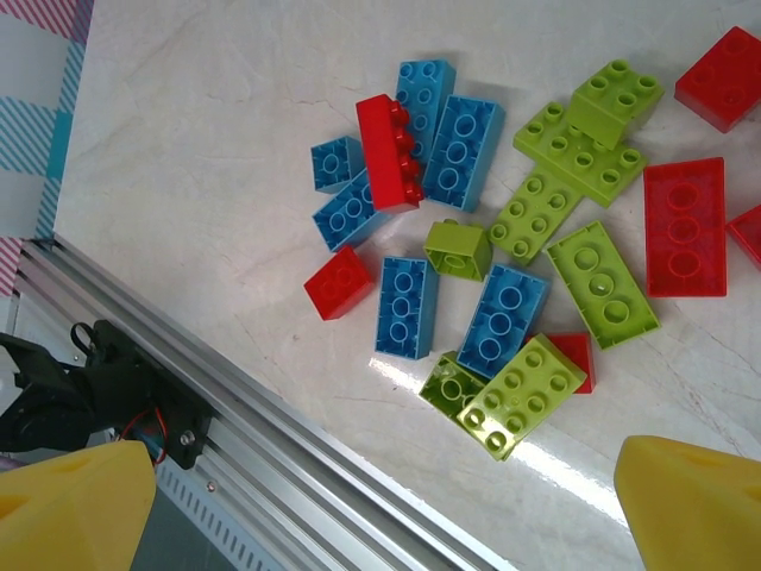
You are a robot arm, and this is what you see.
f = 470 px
**Question:** Suppose I mirror this picture across its horizontal axis. Would the lime green brick @ (616,314) then appear on the left or right?
[A] right [B] left
**Answer:** A

**Question:** Would nudging the camera rightward bring the red lego @ (719,88) closer to the middle of the view?
[A] no [B] yes
**Answer:** B

**Question:** If someone blew on the red lego @ (719,88) from the side facing away from the middle of the photo, which way would it drift in the image, right or left?
[A] right [B] left
**Answer:** B

